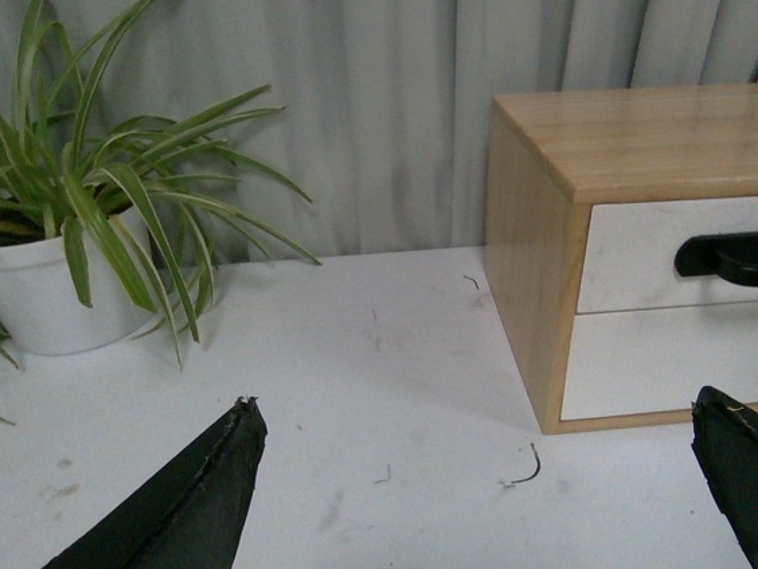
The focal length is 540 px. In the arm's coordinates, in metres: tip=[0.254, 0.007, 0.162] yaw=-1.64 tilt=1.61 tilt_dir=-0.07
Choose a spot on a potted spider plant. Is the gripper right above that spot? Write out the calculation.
Potted spider plant: at (77, 240)
Spot straight below the gripper: below the image
Gap right in the image ≈ -0.271 m
Gap up in the image ≈ 0.303 m
Image right, in the arm's axes = (cos(yaw), sin(yaw)) = (cos(-1.64), sin(-1.64)) = (-0.069, -0.998)
Image up, in the arm's axes = (-sin(yaw), cos(yaw)) = (0.998, -0.069)
Move = gap right · image right + gap up · image up = -0.271 · (-0.069, -0.998) + 0.303 · (0.998, -0.069) = (0.321, 0.250) m
Goal = tip + move = (0.254, 0.007) + (0.321, 0.250) = (0.575, 0.257) m
Distance to move = √(0.321² + 0.250²) = 0.407 m
Lined up (within 0.02 m)? 0.407 ≥ 0.02, so no
